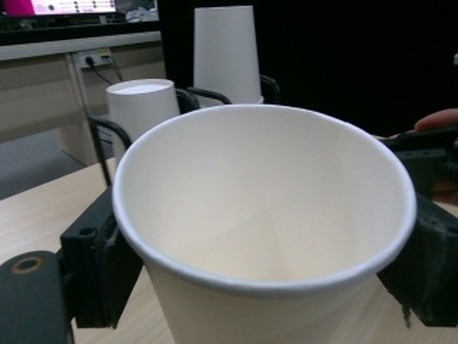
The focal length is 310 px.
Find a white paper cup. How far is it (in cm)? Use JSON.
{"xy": [225, 55], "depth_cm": 28.2}
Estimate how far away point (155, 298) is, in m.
0.240
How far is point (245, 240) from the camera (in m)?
0.110
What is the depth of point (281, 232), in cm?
10.5
